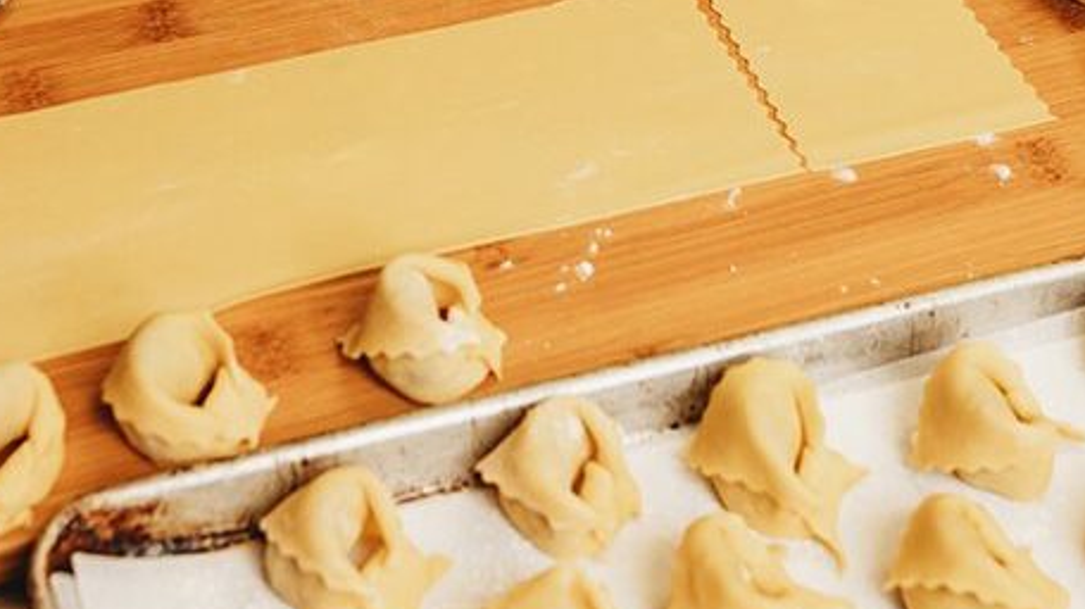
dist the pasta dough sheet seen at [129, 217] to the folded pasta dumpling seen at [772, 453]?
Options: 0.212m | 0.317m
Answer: 0.212m
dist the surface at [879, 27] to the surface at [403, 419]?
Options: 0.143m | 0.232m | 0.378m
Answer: 0.232m
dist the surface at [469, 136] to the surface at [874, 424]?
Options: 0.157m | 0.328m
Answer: 0.157m
